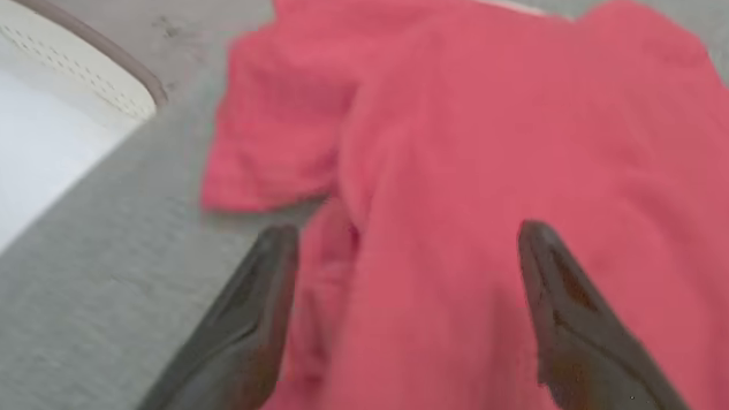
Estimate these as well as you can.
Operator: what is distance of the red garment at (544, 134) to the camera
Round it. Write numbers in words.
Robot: fifteen centimetres
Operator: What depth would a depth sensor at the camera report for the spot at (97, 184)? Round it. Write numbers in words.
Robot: nineteen centimetres
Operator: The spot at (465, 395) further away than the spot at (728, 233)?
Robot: no
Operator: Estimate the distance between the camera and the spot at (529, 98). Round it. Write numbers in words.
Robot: fifteen centimetres
